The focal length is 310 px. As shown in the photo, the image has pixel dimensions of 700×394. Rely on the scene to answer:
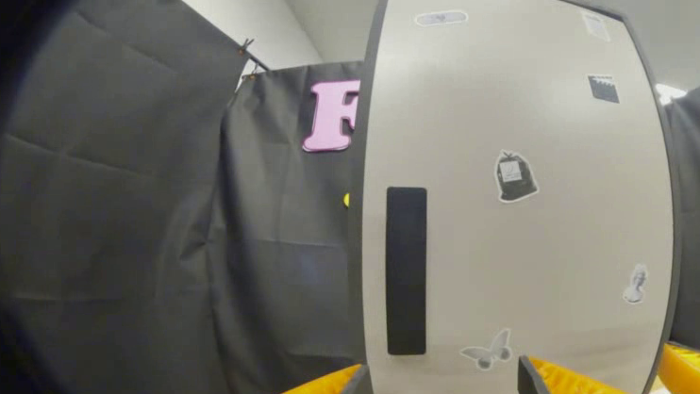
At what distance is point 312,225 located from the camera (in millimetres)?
831

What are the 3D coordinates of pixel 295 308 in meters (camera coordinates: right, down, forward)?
(-0.165, 0.338, 0.762)

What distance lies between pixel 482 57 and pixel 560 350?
333 millimetres

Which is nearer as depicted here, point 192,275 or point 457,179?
point 457,179

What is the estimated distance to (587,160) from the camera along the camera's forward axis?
8.12 inches

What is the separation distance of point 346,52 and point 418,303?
2460mm

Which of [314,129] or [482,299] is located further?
[314,129]

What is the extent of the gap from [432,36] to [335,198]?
2.077ft

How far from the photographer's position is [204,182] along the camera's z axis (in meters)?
0.856

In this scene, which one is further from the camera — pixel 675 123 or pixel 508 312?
pixel 675 123

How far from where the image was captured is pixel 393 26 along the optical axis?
0.882ft

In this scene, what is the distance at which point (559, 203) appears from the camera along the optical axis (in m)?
0.207

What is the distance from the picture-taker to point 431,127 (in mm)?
240

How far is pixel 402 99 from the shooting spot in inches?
9.84

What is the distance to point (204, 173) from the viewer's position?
0.859 m

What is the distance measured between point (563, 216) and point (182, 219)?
2.889ft

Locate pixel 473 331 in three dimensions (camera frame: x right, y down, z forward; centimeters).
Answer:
(9.4, 12.7, 20.7)

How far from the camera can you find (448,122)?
238mm

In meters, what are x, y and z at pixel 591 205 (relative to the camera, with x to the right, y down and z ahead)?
(0.210, 0.007, 0.200)

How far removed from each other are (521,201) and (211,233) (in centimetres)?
85.4

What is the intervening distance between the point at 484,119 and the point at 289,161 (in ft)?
2.427
